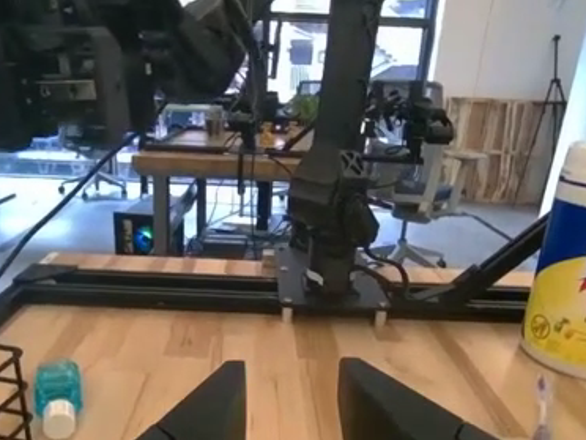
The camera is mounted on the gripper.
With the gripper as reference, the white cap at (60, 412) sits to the left.
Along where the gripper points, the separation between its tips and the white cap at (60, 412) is 223 millimetres.
